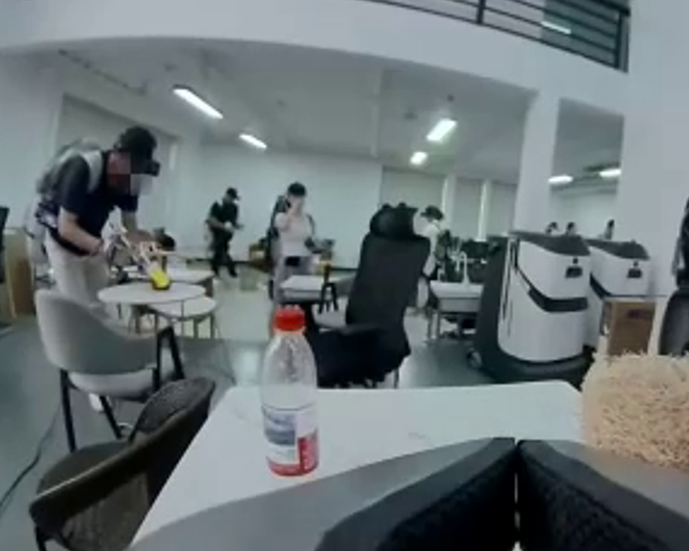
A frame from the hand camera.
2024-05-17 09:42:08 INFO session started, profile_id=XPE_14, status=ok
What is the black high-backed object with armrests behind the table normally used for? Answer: It is an office chair, normally used for sitting on while working.
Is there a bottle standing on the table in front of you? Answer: Yes, there is.
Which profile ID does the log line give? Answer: XPE_14
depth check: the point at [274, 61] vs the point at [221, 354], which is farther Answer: The point at [274, 61]
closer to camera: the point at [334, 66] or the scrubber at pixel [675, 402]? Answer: The scrubber at pixel [675, 402]
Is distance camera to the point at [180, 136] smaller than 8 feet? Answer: No
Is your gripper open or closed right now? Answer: Your gripper looks closed, with its two dark jaws meeting in the middle.
